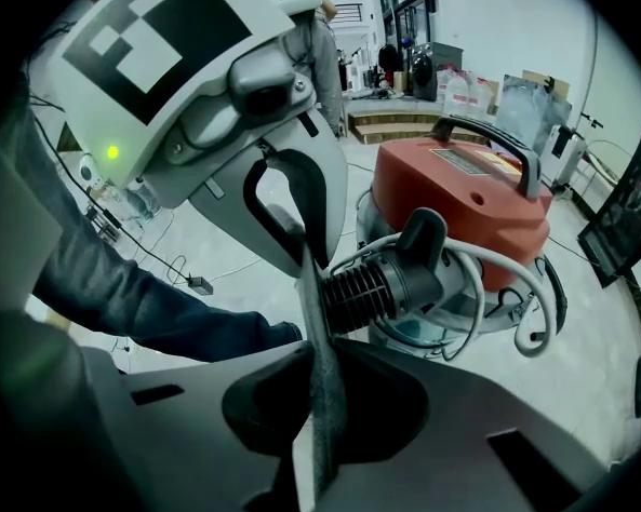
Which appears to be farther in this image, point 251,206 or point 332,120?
point 332,120

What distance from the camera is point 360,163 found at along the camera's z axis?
1020mm

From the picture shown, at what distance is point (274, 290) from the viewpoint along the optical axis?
60.3 cm

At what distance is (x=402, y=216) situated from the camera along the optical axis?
13.6cm

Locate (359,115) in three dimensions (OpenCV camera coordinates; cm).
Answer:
(36.9, -142.1, 130.2)

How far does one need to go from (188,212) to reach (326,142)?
1.563 meters

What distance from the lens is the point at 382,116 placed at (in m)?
1.249

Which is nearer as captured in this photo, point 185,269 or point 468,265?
point 468,265

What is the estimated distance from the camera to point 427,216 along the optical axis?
0.082 metres

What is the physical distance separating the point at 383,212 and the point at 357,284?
9.2 centimetres

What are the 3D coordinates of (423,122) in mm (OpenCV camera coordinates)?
(1054, -1421, 1233)

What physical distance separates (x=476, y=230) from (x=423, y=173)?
2.31 inches

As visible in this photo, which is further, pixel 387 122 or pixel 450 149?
pixel 387 122

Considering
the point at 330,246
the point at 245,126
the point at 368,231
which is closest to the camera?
the point at 245,126

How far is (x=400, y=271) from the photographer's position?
10.6 centimetres

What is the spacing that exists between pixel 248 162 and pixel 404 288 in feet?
0.412

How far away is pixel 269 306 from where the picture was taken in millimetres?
573

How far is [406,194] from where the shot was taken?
12.3 centimetres

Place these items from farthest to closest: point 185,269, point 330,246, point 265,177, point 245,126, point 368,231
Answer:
1. point 265,177
2. point 185,269
3. point 368,231
4. point 330,246
5. point 245,126

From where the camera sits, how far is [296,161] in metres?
0.097

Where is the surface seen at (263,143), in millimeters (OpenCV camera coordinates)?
(-33, -65, 80)

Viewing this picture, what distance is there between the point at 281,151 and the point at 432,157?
5.51 inches
